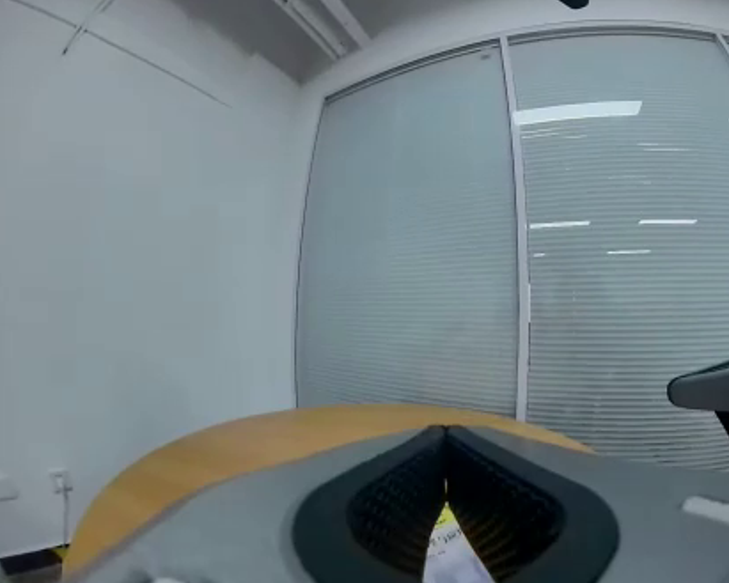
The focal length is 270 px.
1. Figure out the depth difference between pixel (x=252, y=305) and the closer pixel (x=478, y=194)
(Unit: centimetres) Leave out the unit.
52.6
